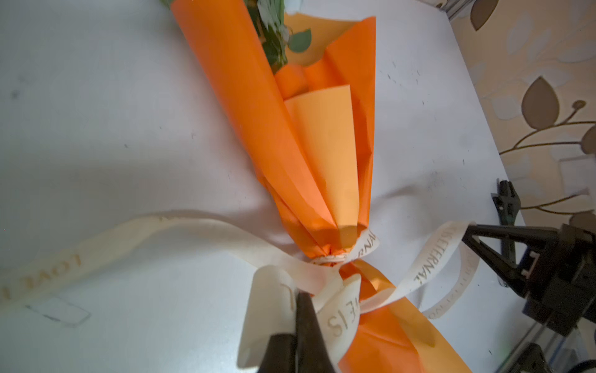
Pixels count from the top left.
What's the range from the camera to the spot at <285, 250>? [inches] The depth is 8.9 inches.
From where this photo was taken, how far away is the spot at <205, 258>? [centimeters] Its depth is about 19.5 centimeters.
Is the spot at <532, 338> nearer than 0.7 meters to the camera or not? Yes
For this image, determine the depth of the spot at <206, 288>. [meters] It's roughly 0.190 meters from the lens.
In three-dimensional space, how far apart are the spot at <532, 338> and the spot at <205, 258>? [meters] approx 0.593 meters
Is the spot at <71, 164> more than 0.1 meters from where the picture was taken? Yes
